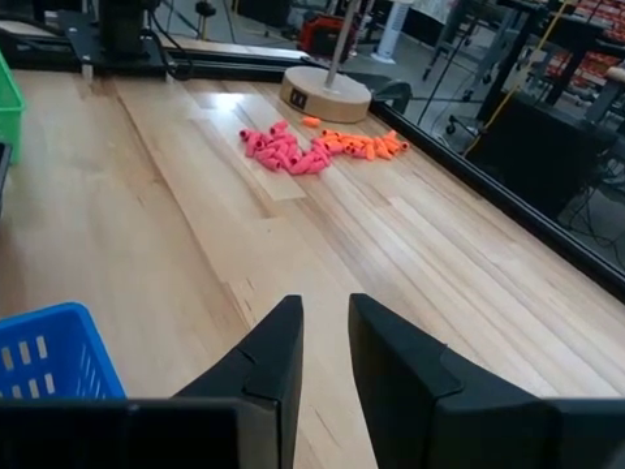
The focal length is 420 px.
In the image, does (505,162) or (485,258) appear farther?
(505,162)

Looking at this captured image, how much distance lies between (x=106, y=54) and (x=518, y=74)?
118.24 inches

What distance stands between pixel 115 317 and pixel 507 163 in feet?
8.167

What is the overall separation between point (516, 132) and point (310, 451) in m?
2.468

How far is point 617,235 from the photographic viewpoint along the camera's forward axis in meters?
2.588

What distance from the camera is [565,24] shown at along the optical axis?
8.603 feet

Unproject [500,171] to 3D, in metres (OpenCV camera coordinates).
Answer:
(1.050, -0.353, 2.425)

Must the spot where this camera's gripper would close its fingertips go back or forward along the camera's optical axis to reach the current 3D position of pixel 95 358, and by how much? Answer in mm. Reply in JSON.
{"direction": "forward", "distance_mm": 70}

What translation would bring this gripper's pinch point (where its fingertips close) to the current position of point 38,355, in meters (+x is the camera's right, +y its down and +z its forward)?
(-0.134, 0.038, 0.082)

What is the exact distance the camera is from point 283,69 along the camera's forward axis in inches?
27.26

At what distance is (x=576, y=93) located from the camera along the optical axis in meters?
2.748

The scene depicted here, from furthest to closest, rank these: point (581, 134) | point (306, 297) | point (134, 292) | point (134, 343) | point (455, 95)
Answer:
point (455, 95)
point (581, 134)
point (306, 297)
point (134, 292)
point (134, 343)

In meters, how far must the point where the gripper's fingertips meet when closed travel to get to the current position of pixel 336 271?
0.250

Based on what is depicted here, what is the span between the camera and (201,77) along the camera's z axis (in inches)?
24.42

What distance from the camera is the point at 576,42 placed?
2.605 metres

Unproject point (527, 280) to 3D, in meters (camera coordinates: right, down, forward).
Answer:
(0.214, 0.046, 0.431)

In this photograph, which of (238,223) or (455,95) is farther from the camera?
(455,95)

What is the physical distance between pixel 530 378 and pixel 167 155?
381 millimetres

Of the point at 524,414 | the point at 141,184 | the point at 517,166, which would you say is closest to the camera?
the point at 524,414

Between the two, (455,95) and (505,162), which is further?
(455,95)

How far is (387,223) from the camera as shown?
0.443m

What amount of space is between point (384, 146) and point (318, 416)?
0.412 metres

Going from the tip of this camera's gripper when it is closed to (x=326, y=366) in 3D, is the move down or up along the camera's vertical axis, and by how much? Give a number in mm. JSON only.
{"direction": "down", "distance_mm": 68}

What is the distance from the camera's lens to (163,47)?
23.70 inches

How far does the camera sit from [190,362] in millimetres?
252

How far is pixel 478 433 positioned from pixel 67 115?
502 mm

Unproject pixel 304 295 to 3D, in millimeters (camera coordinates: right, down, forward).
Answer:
(-7, 47, 326)
